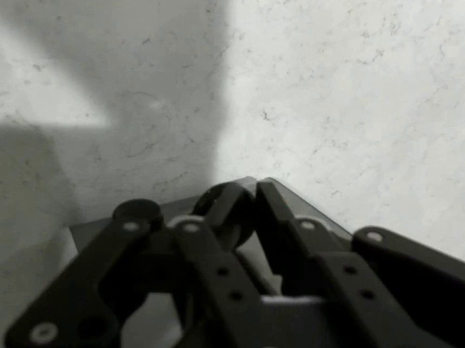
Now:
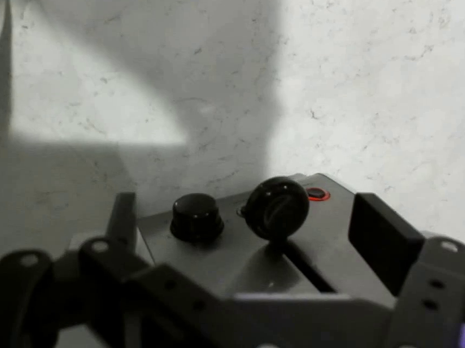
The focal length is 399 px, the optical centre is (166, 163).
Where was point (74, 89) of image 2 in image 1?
[0, 76]
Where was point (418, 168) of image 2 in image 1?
[364, 173]
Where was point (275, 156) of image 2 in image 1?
[226, 157]
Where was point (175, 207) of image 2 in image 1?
[116, 213]
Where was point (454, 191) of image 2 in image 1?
[395, 196]
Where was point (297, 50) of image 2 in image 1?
[252, 47]
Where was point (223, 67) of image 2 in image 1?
[173, 60]
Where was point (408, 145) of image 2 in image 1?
[355, 150]
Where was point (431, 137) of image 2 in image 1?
[377, 143]
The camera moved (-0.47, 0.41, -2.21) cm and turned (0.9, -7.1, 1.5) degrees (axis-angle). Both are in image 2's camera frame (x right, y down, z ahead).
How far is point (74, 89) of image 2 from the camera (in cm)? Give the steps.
In image 1: (0, 76)
Lens distortion: small
With the camera's turn undone = (0, 76) rotated by (-0.9, 7.1, -1.5) degrees = (54, 90)
Parallax in x = 54 - 74 = -20 px
Pixels from centre = 54 - 166 = -112 px
Depth = (focal length * move right - pixels from centre * move ahead) / parallax = (399 * (-0.47) - (-112) * (-2.21)) / (-20) = (-187.53 - 247.52) / (-20) = -435.05 / (-20) = 21.8 cm
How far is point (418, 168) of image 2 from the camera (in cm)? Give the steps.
In image 1: (364, 173)
Lens distortion: small
With the camera's turn undone = (364, 173) rotated by (-0.9, 7.1, -1.5) degrees = (430, 174)
Parallax in x = 430 - 418 = 12 px
Pixels from centre = 430 - 166 = 264 px
Depth = (focal length * move right - pixels from centre * move ahead) / parallax = (399 * (-0.47) - 264 * (-2.21)) / 12 = (-187.53 - (-583.44)) / 12 = 395.91 / 12 = 33.0 cm
